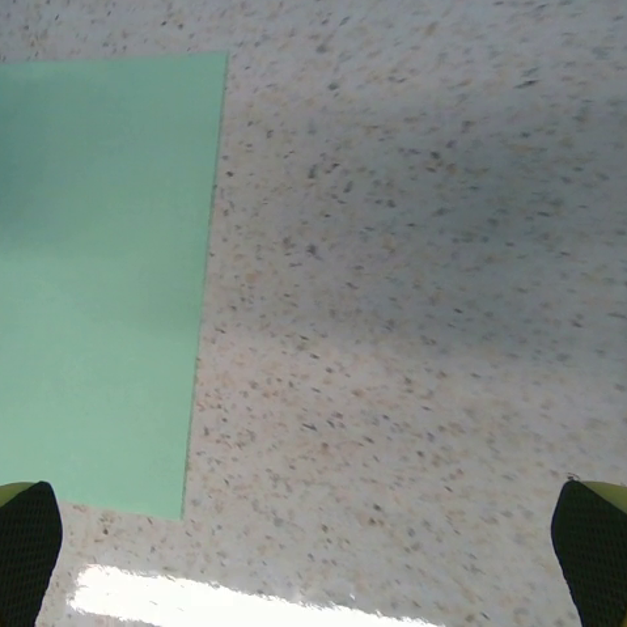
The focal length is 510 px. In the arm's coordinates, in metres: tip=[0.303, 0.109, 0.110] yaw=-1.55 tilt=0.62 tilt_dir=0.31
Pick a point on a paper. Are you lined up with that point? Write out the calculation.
Paper: pixel (43, 189)
Going straight down, the gripper lands at: (358, 445)
Error right in the picture ≈ -0.140 m
Error up in the picture ≈ 0.112 m
Picture right, in the arm's axes = (cos(yaw), sin(yaw)) = (cos(-1.55), sin(-1.55)) = (0.021, -1.000)
Picture up, in the arm's axes = (-sin(yaw), cos(yaw)) = (1.000, 0.021)
Move = error right · picture right + error up · picture up = -0.140 · (0.021, -1.000) + 0.112 · (1.000, 0.021) = (0.109, 0.142) m
Target = tip + move = (0.303, 0.109) + (0.109, 0.142) = (0.412, 0.251) m
Distance to move = √(0.109² + 0.142²) = 0.179 m
Lined up (within 0.02 m)? 0.179 ≥ 0.02, so no
